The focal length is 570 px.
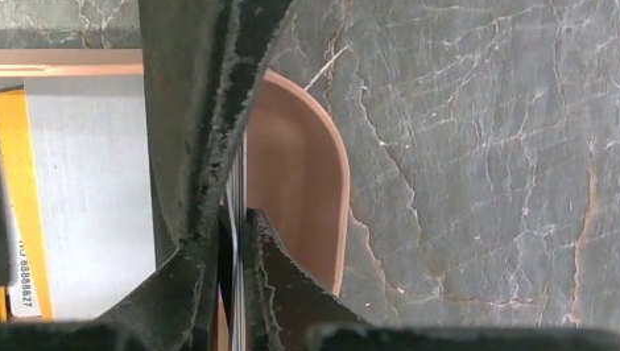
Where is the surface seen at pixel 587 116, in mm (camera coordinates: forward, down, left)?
(234, -23, -106)

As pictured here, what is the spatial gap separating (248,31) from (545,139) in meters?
0.196

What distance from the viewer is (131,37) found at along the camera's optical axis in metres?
0.179

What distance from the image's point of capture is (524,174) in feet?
0.775

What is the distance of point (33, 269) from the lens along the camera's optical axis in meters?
0.179

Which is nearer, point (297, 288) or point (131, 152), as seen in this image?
point (297, 288)

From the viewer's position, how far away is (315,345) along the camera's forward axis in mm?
34

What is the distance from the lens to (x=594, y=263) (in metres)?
0.260

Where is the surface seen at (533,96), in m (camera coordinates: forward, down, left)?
(0.225, -0.030, -0.083)

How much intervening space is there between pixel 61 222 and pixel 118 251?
0.021 metres

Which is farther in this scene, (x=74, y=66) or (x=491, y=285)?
(x=491, y=285)

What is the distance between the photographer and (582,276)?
0.856ft

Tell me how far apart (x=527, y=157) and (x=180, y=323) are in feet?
0.630

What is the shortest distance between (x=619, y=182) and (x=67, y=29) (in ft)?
0.726

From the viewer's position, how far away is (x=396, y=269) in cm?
23.6

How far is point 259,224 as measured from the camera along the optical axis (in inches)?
4.78

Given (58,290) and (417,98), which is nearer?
(58,290)

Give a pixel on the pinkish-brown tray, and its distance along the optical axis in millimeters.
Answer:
(301,173), 188 millimeters
